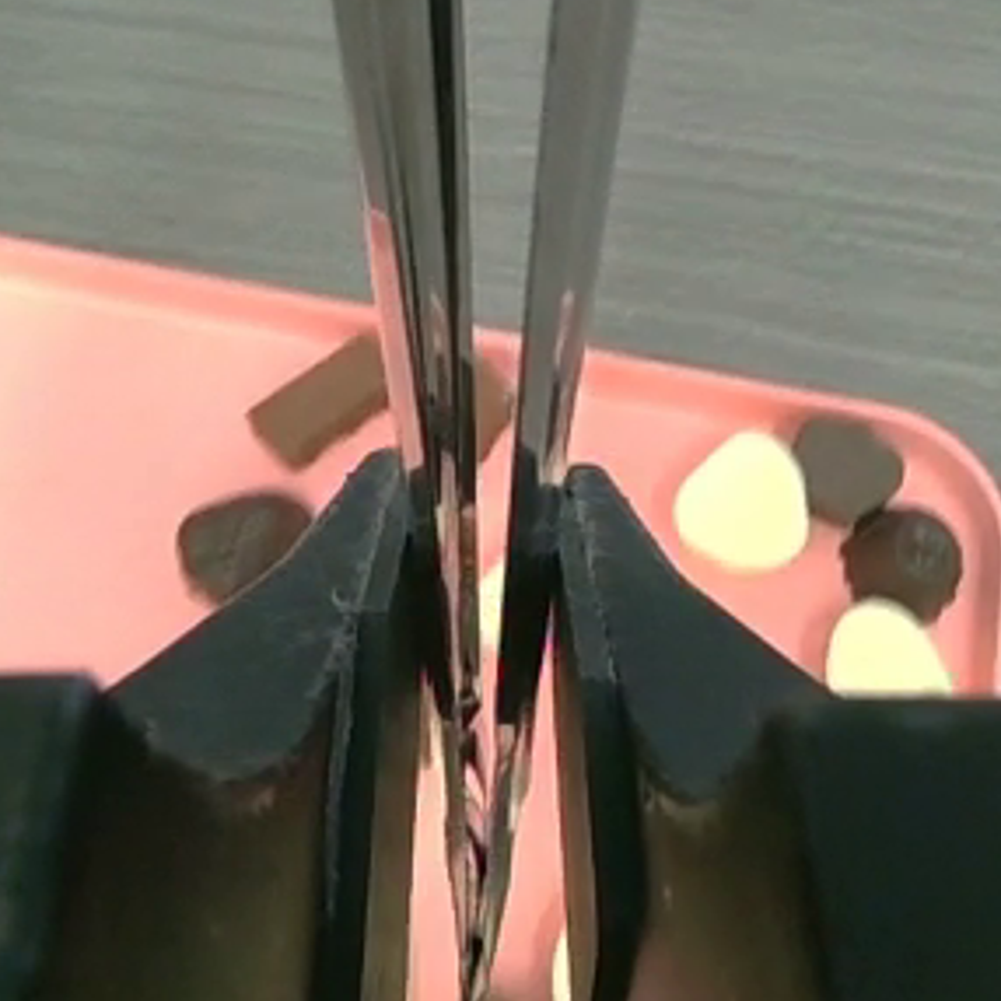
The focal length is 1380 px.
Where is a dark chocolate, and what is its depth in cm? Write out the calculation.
Location: (904, 554)
Endpoints: (847, 538), (959, 579)
Apparent size = √((959 − 847)² + (579 − 538)²) = 119 px
True size ≈ 2.7 cm
Depth = focal length × true size ÷ apparent size = 1380 × 2.7 ÷ 119 = 31.3 cm
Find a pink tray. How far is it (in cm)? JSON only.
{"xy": [1, 421], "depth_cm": 34.8}
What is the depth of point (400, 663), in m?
0.099
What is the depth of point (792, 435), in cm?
34.3
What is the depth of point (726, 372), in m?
0.359
